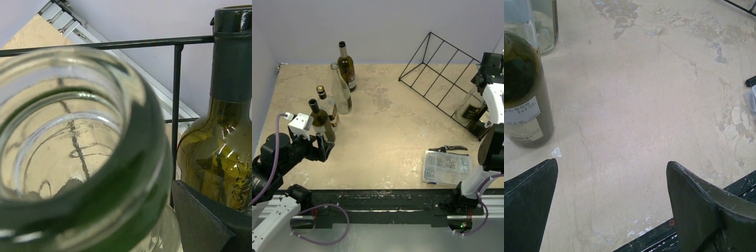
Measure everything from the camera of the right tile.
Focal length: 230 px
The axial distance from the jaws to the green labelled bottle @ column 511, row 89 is 7.5 cm.
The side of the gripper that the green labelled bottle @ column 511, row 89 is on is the left.
